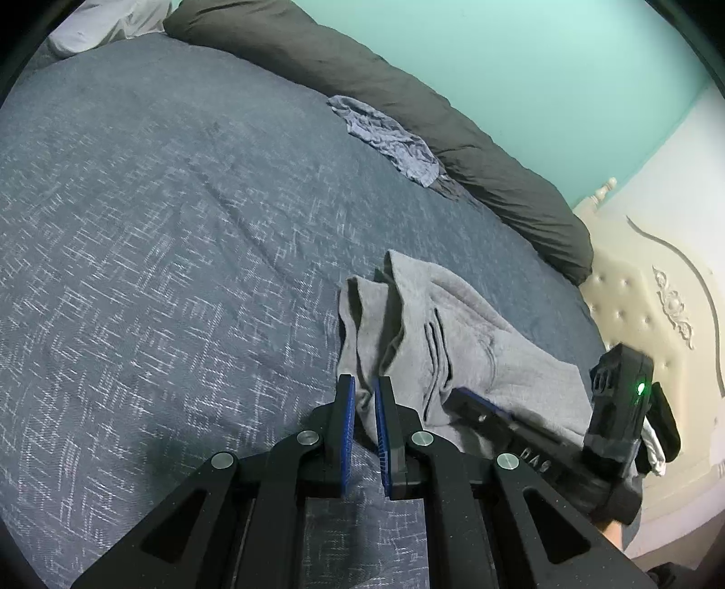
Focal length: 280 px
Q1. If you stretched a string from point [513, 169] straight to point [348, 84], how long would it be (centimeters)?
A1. 61.1 cm

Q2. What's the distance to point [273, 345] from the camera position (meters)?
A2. 0.171 m

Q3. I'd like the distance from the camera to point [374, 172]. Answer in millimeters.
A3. 425 mm

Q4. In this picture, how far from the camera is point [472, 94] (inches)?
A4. 30.0 in

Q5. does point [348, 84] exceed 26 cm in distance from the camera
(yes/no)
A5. Yes

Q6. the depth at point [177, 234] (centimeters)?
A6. 16.4 cm

